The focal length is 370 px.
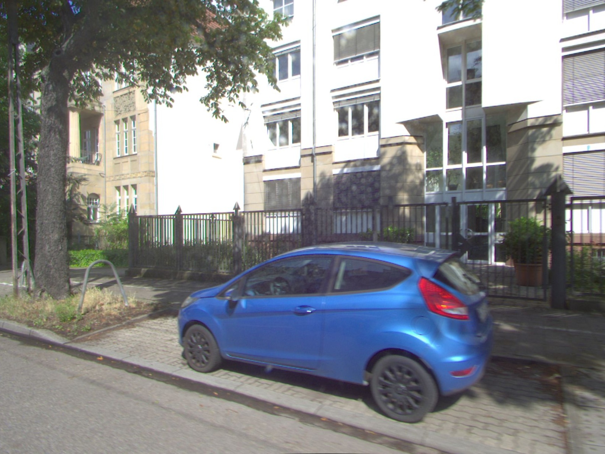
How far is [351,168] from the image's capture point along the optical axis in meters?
15.3

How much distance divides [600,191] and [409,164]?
6.07 meters

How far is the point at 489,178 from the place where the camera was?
15521 mm

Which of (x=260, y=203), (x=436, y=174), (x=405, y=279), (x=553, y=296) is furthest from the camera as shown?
(x=260, y=203)

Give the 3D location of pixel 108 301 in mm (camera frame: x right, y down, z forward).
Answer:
(-4061, 1515, 8054)

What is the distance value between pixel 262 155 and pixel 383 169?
617 centimetres

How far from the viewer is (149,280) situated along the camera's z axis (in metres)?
11.9

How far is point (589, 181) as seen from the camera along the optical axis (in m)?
10.9

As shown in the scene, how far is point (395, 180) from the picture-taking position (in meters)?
14.2

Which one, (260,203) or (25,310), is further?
(260,203)

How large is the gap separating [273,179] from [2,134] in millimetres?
10594

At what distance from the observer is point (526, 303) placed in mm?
6979

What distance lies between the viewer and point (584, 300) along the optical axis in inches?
246

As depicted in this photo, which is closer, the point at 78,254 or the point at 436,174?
the point at 436,174

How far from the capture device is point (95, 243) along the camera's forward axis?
70.7ft

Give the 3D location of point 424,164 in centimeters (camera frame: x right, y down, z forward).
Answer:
(472, -230, 1409)

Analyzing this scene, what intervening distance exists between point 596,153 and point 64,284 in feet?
47.7

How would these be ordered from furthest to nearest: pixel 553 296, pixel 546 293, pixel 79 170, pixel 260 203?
pixel 79 170
pixel 260 203
pixel 546 293
pixel 553 296

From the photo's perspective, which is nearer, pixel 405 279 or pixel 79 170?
pixel 405 279

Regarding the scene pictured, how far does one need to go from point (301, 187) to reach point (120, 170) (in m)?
13.8

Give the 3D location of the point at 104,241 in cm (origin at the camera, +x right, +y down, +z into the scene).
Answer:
(-1186, 88, 2317)

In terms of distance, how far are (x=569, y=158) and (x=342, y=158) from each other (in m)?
8.10

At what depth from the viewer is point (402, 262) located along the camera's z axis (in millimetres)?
3332
